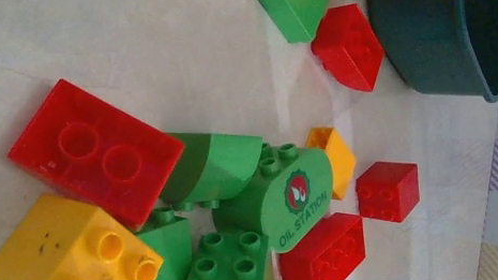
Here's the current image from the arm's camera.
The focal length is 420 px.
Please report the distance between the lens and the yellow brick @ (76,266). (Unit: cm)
~12 centimetres
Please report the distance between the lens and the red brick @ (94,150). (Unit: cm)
~14 centimetres
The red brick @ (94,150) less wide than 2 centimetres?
no
